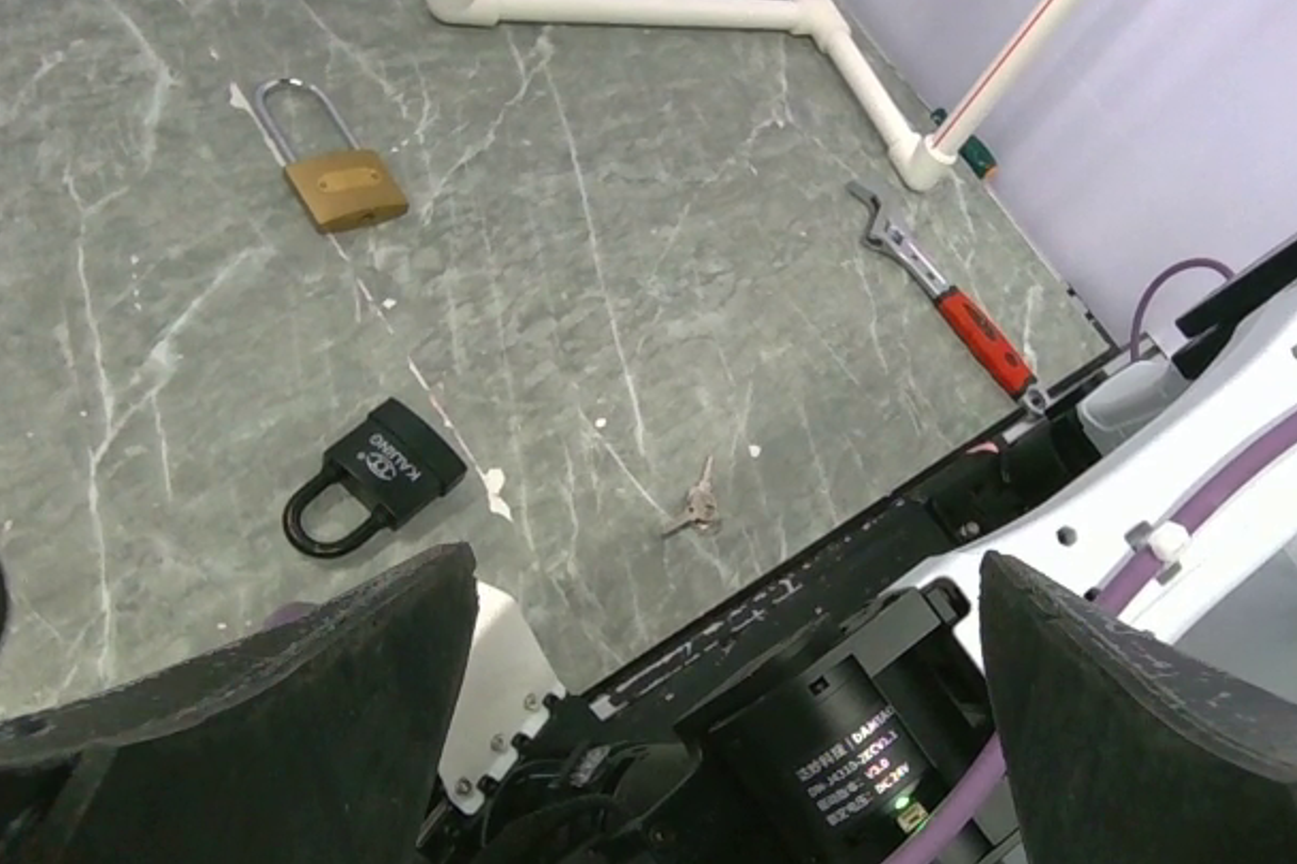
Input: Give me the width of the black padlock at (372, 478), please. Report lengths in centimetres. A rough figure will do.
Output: 5
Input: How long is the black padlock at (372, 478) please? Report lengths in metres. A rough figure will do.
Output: 0.09
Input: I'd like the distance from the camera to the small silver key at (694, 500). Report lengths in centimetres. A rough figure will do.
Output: 58
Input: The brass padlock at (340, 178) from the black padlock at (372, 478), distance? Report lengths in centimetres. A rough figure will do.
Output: 20
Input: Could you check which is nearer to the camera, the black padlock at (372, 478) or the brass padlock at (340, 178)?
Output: black padlock
